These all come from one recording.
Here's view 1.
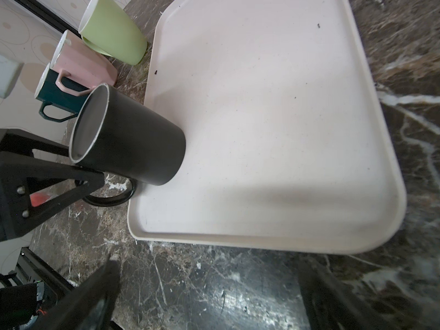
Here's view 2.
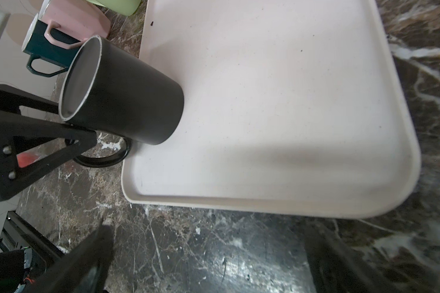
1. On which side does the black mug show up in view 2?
left
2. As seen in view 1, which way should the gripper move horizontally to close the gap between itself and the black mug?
left
